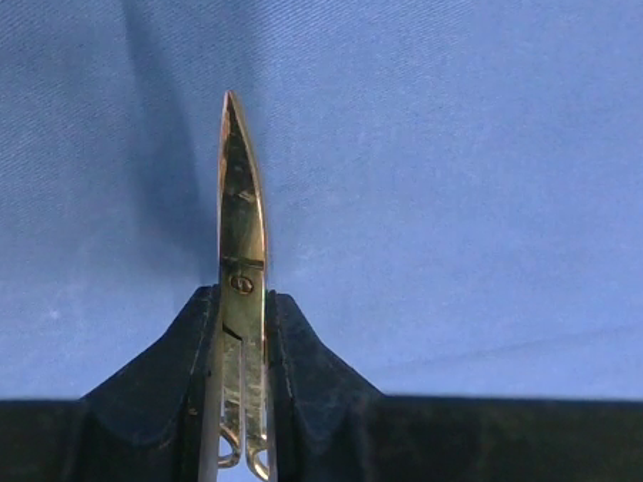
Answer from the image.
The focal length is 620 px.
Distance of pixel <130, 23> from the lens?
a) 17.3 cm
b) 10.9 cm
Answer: b)
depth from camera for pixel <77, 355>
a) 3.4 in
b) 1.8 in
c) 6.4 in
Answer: c)
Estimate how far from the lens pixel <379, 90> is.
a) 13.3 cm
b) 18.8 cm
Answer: a)
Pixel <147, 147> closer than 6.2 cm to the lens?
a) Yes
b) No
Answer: b)
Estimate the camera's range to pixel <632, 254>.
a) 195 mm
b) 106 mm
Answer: a)
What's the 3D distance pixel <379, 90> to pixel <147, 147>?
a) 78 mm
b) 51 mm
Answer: b)
